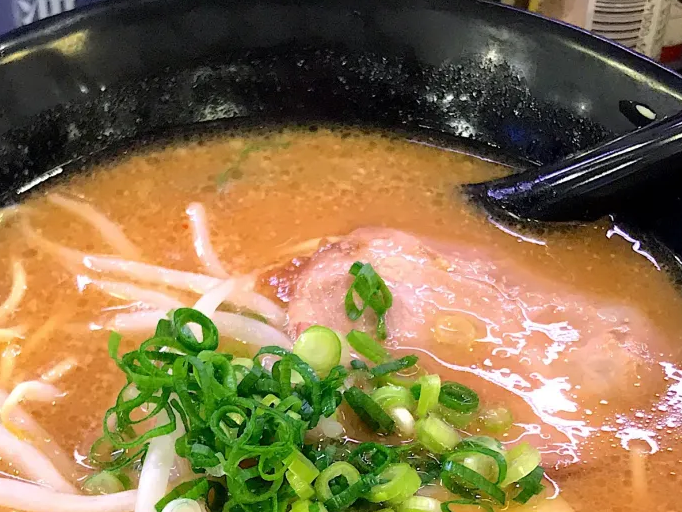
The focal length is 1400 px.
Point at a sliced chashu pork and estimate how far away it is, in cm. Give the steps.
Pixel: (491, 333)
Opposite edges: (296, 261), (656, 390)
Span in the image = √((656 - 296)² + (390 - 261)²) = 382 px
Real span ≈ 8.1 cm
Distance from the camera = focal length · real span / span in the image = 1400 · 8.1 / 382 = 29.7 cm
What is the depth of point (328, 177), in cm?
33.2
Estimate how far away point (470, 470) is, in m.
0.254
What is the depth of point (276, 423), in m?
0.246
